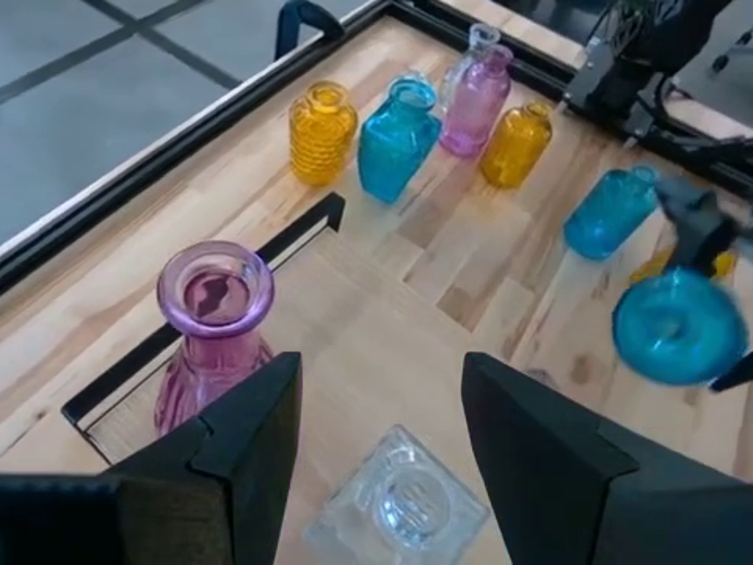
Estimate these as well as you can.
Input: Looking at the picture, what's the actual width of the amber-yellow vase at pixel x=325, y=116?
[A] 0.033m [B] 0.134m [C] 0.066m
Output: C
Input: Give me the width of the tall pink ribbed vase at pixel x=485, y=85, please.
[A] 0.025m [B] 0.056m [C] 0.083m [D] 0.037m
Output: B
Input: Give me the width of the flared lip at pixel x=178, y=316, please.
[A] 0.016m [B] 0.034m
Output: B
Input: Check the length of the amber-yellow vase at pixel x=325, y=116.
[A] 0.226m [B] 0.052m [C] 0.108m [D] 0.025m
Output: C
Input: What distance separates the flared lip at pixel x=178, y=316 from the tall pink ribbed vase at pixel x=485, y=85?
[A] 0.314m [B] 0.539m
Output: B
